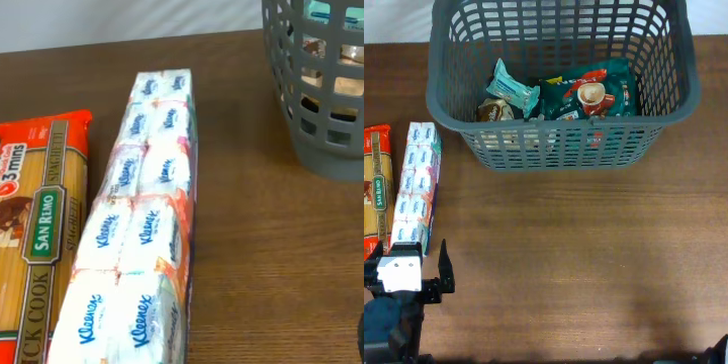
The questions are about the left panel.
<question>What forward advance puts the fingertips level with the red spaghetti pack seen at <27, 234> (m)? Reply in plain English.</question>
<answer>In the gripper's forward direction, the gap from the tips to the red spaghetti pack seen at <27, 234> measures 0.151 m.</answer>
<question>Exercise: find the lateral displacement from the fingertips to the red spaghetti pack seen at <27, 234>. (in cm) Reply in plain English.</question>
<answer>With respect to the gripper tips, the lateral displacement of the red spaghetti pack seen at <27, 234> is 11.0 cm left.</answer>
